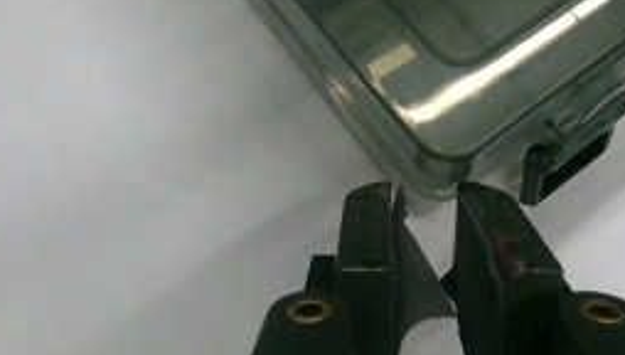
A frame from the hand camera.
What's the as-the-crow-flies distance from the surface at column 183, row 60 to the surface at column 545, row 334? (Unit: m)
0.122 m.
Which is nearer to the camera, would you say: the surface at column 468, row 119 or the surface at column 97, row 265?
The surface at column 468, row 119.
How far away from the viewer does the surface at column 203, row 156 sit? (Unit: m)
0.147 m.
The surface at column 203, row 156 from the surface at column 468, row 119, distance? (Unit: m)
0.077 m.
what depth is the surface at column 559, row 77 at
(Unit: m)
0.095 m.
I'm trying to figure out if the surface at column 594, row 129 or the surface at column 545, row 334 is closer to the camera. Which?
The surface at column 545, row 334.
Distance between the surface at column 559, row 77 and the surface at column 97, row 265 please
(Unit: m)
0.117 m.
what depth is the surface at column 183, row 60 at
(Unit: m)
0.156 m.
